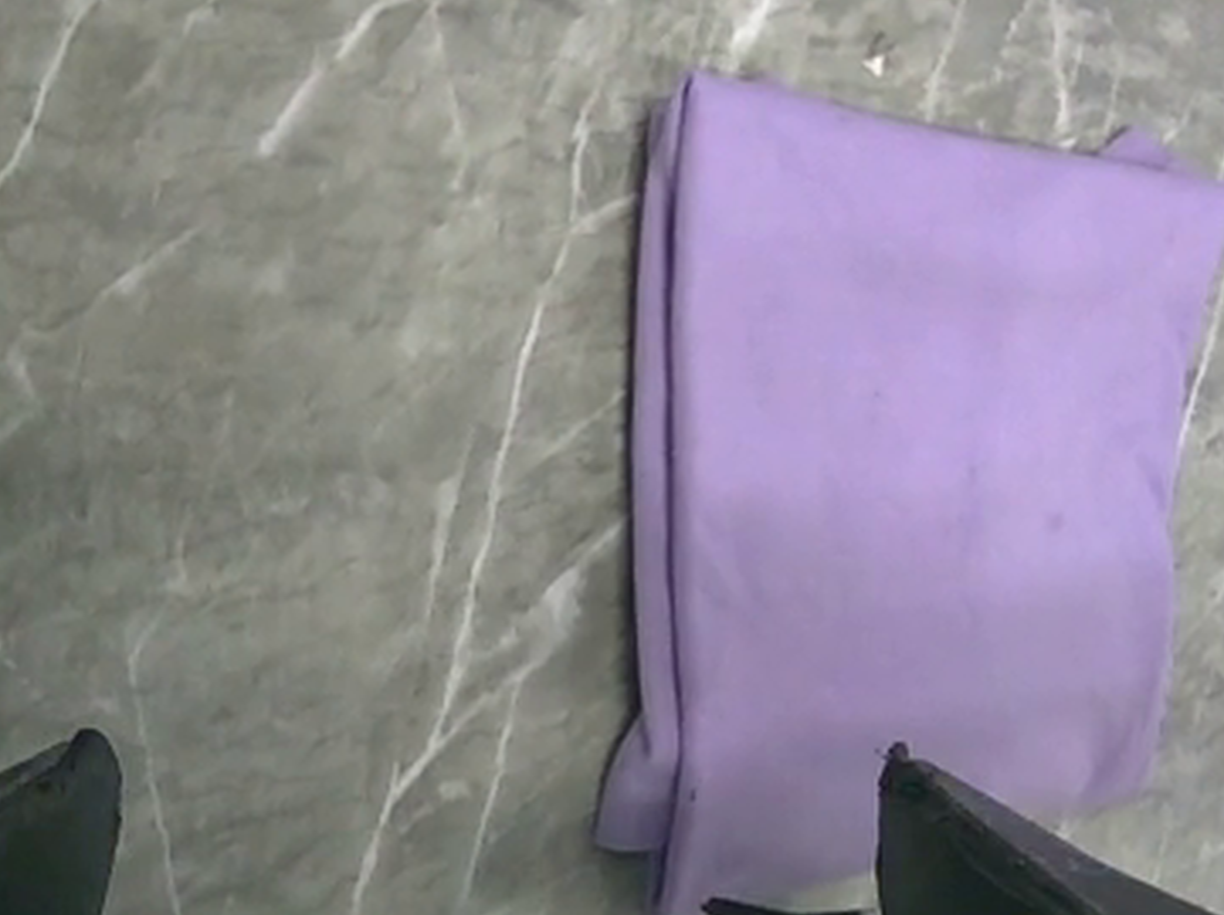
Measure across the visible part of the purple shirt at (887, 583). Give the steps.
Physical size ≈ 22.0 cm
Edges: (847, 876), (949, 134)
Size in the image = √((949 - 847)² + (876 - 134)²) = 749 px
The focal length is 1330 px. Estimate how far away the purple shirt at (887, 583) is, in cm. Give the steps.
Depth = focal length · physical size / size in the image = 1330 · 22.0 / 749 = 39.1 cm
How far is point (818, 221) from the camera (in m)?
0.352
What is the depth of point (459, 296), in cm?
31.5
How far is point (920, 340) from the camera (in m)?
0.383
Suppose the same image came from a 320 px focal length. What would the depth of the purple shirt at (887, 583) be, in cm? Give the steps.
Depth = focal length · physical size / size in the image = 320 · 22.0 / 749 = 9.4 cm
